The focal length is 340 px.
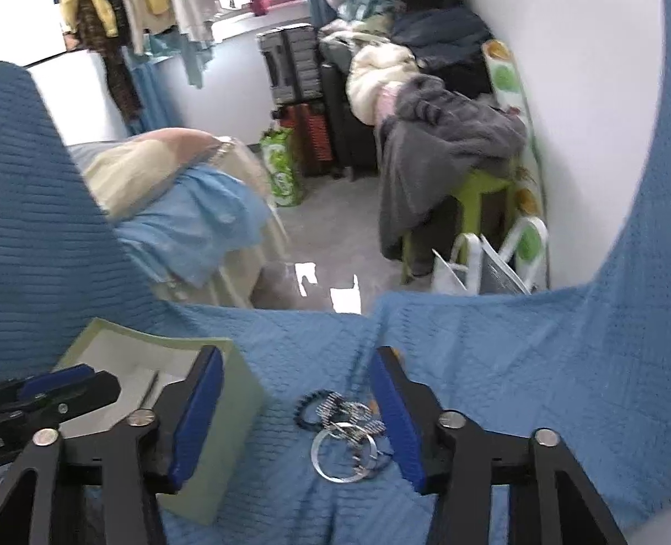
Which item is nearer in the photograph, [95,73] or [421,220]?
[421,220]

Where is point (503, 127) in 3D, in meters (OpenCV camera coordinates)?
(0.378, -0.309, 0.628)

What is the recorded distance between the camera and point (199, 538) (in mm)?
246

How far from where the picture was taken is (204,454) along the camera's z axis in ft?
0.83

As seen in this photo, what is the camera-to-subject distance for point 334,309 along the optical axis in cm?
107.5

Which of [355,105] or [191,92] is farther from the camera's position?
[191,92]

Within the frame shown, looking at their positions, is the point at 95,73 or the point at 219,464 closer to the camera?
the point at 219,464

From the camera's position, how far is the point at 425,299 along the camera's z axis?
1.535 feet

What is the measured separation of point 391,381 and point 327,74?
160.0 cm

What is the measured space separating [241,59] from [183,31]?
1026 mm

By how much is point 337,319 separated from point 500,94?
0.86 meters

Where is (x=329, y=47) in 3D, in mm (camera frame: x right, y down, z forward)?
(6, -1057, 1341)

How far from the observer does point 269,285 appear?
120.2 centimetres

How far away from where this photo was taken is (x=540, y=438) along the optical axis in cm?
6.9

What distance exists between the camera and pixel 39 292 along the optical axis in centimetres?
31.2

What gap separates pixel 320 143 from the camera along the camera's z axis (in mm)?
1683

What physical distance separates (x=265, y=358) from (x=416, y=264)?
27.61 inches
